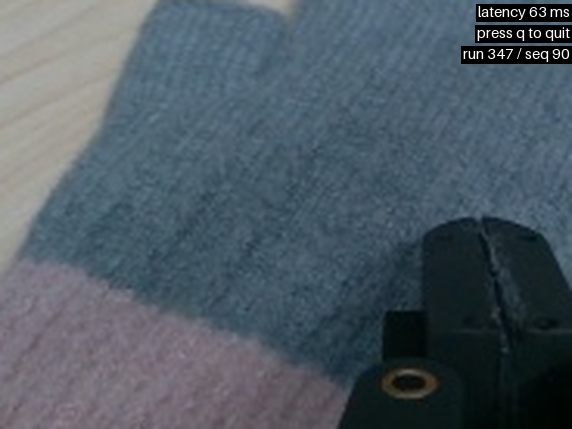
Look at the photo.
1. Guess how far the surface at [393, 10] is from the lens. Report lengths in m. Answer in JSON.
{"estimate_m": 0.141}
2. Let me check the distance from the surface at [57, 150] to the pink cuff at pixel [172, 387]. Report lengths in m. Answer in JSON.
{"estimate_m": 0.054}
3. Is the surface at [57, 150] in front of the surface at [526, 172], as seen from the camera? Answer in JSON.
{"estimate": false}
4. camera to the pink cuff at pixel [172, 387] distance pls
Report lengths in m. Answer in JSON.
{"estimate_m": 0.118}
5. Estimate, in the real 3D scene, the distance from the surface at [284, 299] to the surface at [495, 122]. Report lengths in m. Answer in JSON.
{"estimate_m": 0.053}
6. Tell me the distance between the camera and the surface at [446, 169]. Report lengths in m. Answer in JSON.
{"estimate_m": 0.125}
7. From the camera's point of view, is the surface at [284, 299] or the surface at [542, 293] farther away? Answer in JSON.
{"estimate": "surface at [284, 299]"}
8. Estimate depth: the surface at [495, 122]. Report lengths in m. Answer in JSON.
{"estimate_m": 0.127}
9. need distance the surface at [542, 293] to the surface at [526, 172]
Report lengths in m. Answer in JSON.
{"estimate_m": 0.048}
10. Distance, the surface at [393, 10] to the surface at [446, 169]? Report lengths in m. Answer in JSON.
{"estimate_m": 0.039}
